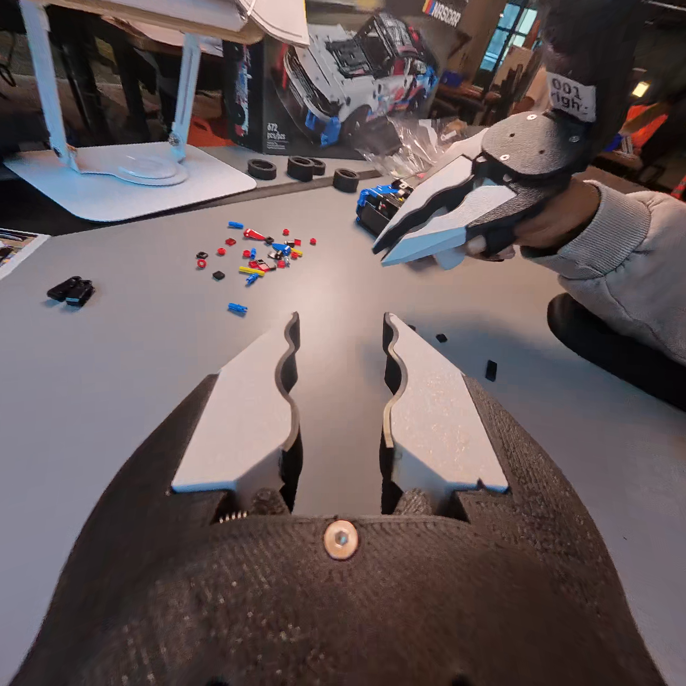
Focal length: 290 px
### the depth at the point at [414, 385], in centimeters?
8.9 cm

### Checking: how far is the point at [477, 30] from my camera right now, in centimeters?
407.1 cm

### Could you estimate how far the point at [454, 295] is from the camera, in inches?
13.6 in

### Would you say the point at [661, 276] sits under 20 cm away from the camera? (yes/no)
no

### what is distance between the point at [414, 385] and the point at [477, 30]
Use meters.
6.253 m

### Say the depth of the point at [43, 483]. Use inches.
5.4 in

